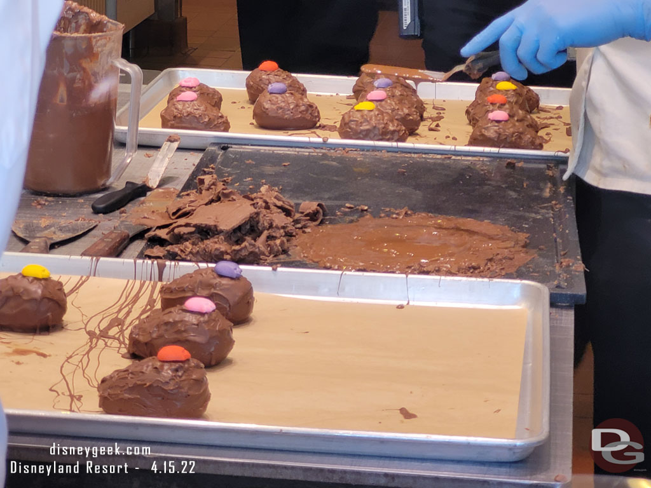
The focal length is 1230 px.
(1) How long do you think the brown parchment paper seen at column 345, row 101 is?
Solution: ~2 ft
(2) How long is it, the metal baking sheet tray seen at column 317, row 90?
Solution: ~2 ft
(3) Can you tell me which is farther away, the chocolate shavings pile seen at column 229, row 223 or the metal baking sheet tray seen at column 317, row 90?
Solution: the metal baking sheet tray
